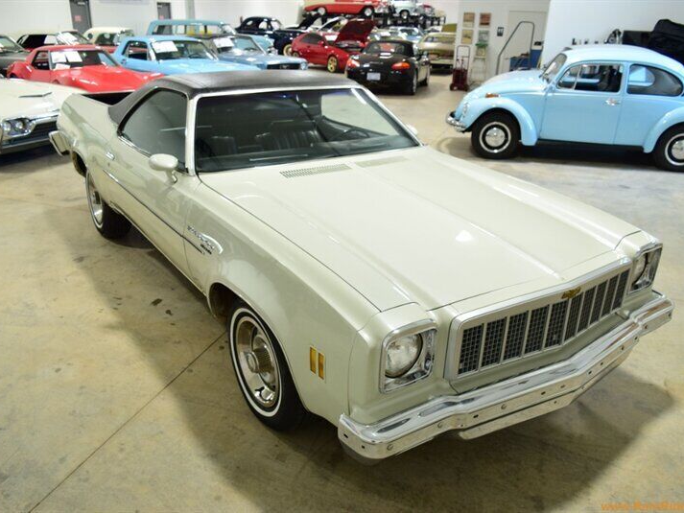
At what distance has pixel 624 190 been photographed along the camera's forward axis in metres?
6.50

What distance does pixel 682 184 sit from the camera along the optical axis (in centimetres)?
676

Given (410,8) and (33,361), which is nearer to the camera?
(33,361)

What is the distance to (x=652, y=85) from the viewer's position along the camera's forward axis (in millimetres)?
6963

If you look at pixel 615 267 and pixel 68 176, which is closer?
pixel 615 267

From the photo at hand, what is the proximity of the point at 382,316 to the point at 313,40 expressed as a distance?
17.1 meters

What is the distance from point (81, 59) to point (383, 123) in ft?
26.1

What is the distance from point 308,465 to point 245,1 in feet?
95.4

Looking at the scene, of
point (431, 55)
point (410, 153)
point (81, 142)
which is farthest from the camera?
point (431, 55)

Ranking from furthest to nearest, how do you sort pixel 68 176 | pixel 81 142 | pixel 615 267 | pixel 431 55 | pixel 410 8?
1. pixel 410 8
2. pixel 431 55
3. pixel 68 176
4. pixel 81 142
5. pixel 615 267

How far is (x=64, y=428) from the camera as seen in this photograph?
8.38ft

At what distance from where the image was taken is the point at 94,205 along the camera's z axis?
183 inches

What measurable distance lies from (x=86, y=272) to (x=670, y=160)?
712 centimetres

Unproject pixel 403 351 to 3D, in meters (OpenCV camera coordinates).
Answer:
(0.21, 0.32, 1.87)

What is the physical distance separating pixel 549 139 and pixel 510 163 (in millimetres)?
578

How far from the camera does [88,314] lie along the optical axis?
3.51 metres

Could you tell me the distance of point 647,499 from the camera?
224 cm

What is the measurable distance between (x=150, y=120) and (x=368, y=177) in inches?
61.9

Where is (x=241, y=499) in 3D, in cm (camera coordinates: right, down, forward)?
(-40, 96, 218)

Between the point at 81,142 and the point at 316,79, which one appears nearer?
the point at 316,79

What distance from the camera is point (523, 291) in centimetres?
201

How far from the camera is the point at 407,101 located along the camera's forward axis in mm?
12387

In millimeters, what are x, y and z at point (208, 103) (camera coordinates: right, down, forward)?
(-749, -862, 3092)
